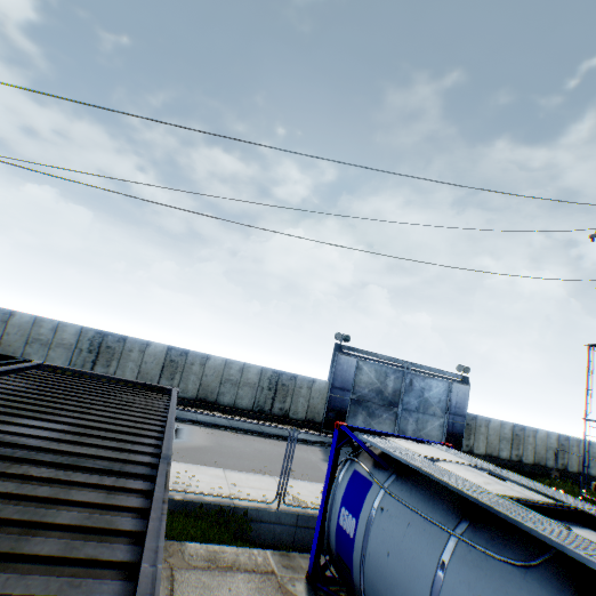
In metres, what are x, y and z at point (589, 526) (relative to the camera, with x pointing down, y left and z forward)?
(3.03, -3.86, 4.95)

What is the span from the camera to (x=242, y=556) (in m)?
7.73

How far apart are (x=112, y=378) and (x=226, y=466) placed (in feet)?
27.9

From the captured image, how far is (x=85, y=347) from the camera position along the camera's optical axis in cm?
2137

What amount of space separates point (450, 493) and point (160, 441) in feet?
13.3

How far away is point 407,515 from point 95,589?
496 centimetres

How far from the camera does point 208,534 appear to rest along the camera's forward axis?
8.44 meters

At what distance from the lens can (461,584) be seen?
4.23 m

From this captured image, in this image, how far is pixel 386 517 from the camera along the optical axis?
576 centimetres

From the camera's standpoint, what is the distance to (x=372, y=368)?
2669 centimetres

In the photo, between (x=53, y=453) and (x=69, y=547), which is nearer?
(x=69, y=547)

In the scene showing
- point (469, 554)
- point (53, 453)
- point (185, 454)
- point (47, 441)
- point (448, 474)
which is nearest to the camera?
point (53, 453)

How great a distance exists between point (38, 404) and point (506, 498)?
578cm

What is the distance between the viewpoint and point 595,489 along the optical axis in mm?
26742

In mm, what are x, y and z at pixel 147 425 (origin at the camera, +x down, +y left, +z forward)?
(1573, 1848, 4565)

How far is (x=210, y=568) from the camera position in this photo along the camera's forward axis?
709cm

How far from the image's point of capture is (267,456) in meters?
16.8

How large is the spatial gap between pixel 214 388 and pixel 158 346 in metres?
4.34

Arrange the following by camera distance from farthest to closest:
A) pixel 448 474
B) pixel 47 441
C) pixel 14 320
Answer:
pixel 14 320 > pixel 448 474 > pixel 47 441

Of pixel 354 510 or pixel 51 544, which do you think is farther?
pixel 354 510

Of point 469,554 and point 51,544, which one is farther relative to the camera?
point 469,554

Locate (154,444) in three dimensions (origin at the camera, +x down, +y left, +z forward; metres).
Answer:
(1.50, 1.46, 3.79)

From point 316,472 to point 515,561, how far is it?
13.1 metres
